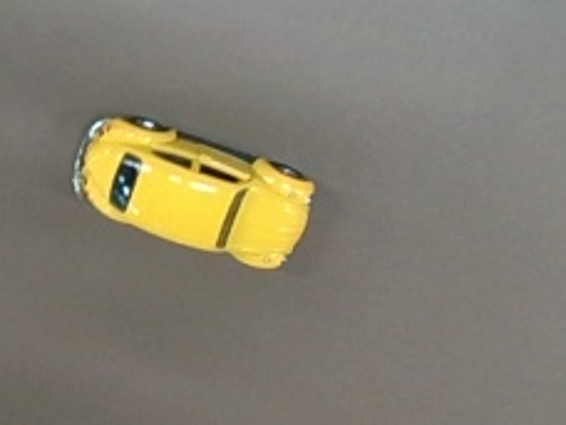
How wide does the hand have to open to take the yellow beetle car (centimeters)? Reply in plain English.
The true width of the yellow beetle car is 5cm.
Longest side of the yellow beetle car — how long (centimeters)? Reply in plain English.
The longest visible dimension of the yellow beetle car is 11cm.
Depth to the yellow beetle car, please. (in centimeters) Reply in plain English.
The yellow beetle car has a depth from the camera of 42cm.
